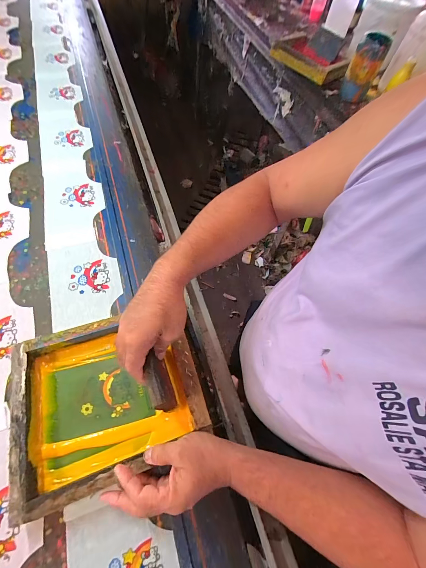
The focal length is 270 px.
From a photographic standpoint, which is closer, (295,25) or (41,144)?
(41,144)

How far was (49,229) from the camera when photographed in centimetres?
59.1

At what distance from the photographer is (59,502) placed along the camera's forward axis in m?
0.35

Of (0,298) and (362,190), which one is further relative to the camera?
(0,298)

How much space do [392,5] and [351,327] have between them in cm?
126.0

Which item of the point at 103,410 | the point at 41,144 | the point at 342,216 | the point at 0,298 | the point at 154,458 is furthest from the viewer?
the point at 41,144

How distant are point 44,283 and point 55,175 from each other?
12.23 inches

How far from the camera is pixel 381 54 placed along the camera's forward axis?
0.80 m

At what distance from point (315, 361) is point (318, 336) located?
3.3cm

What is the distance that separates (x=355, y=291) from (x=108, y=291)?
0.44m

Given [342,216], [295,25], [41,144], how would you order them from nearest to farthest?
[342,216] → [41,144] → [295,25]

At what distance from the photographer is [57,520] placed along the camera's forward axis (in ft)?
1.21

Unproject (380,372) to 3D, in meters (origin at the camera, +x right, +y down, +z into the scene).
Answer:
(0.162, 0.085, 0.256)

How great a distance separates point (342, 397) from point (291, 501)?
15.6 cm

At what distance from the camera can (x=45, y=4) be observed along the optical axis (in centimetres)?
113.1

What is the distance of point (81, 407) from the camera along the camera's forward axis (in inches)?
17.09

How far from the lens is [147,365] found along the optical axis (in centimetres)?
37.0

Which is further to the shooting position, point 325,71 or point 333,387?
point 325,71

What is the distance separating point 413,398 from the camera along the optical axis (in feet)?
0.75

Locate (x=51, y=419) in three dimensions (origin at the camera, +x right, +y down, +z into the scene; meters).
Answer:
(-0.256, 0.215, 0.419)

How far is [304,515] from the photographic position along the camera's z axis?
321 millimetres

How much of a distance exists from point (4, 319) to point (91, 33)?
1.27 meters

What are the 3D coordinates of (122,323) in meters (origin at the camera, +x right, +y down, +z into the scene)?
(-0.124, 0.054, 0.361)
